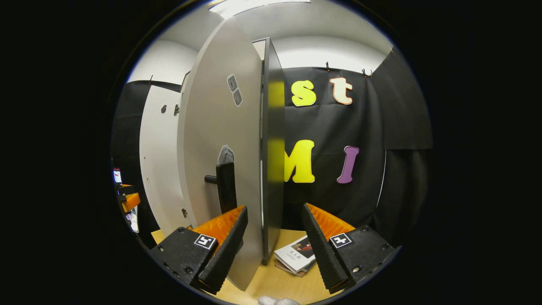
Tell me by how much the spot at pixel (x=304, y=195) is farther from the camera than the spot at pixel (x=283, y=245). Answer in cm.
37.0 centimetres
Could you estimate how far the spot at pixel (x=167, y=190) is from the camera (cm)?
43.0 centimetres
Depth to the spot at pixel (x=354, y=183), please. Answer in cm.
78.1 centimetres
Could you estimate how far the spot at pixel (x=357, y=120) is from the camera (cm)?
70.6 centimetres
